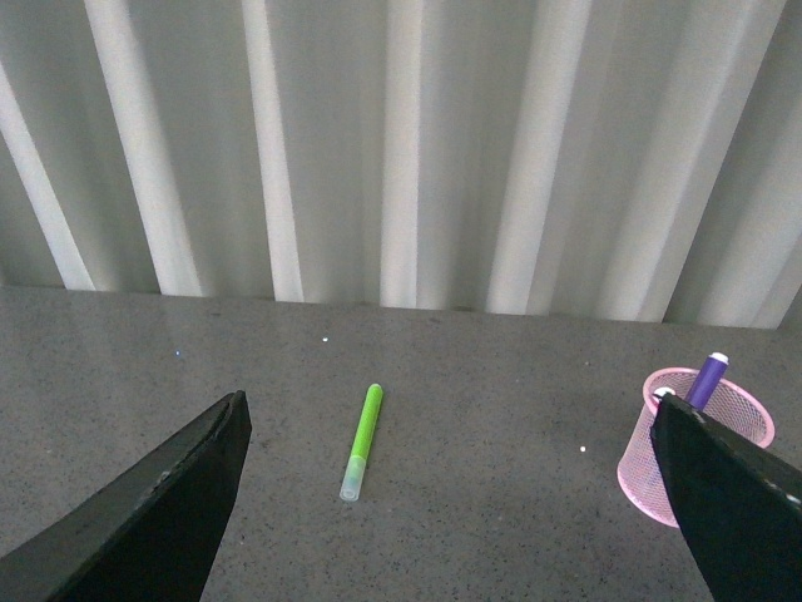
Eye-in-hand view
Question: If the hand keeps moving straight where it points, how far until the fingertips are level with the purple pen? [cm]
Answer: about 16.2 centimetres

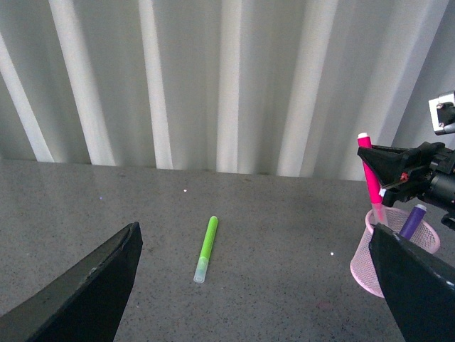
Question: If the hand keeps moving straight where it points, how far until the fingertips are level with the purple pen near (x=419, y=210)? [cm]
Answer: about 22.3 centimetres

